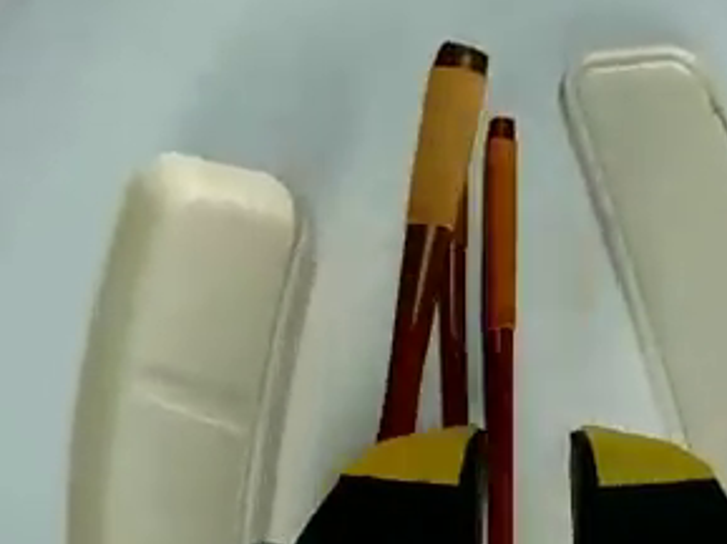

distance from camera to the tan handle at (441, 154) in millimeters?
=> 133 mm
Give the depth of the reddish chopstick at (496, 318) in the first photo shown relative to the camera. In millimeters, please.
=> 136 mm
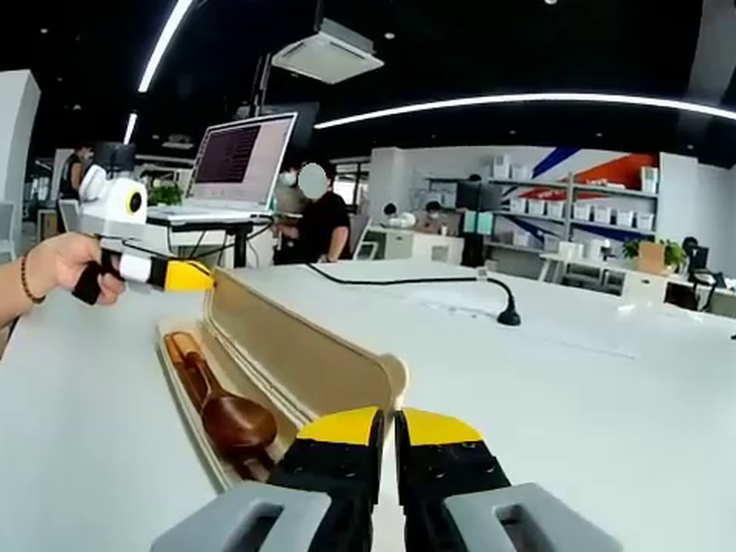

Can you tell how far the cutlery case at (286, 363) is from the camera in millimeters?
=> 190 mm
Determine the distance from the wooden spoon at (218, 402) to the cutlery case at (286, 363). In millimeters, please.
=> 49 mm
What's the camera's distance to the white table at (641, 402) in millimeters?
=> 202 mm
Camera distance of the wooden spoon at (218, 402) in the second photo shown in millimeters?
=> 162 mm
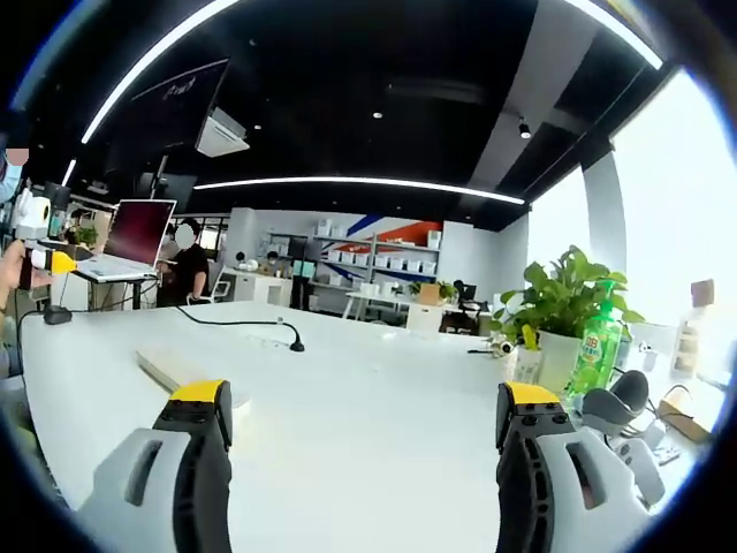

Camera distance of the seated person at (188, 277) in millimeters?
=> 1728 mm
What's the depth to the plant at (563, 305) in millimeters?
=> 438 mm
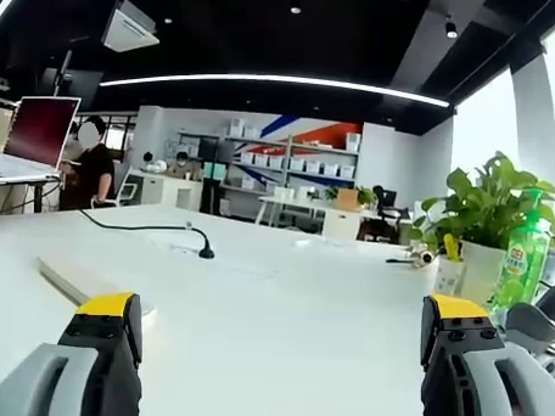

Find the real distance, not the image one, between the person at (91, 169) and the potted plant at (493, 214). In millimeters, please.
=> 2451 mm
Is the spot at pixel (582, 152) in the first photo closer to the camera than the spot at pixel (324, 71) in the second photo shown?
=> yep
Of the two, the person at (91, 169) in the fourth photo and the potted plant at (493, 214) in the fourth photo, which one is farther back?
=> the person
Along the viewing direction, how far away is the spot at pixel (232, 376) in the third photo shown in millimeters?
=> 346 mm
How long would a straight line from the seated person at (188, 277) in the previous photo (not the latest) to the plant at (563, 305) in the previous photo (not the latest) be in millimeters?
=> 2418 mm
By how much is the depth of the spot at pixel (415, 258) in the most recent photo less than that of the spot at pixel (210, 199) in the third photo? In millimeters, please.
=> 4423 mm
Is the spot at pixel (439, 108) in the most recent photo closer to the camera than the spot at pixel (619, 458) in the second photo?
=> nope
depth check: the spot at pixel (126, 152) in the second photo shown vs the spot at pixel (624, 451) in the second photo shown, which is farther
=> the spot at pixel (126, 152) in the second photo shown
